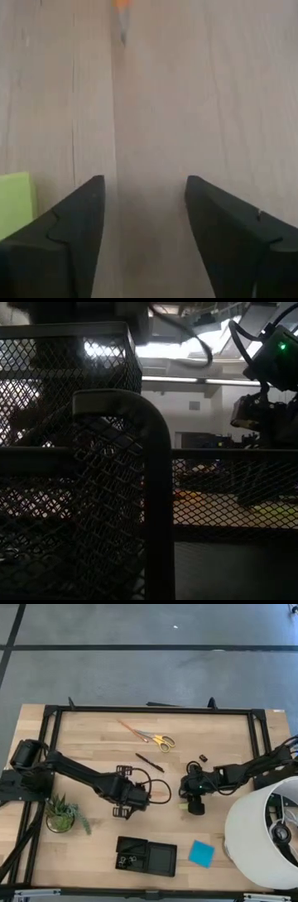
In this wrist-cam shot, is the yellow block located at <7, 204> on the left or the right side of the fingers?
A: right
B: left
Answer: B: left
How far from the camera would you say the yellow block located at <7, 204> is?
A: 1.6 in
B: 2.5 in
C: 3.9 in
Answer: C: 3.9 in
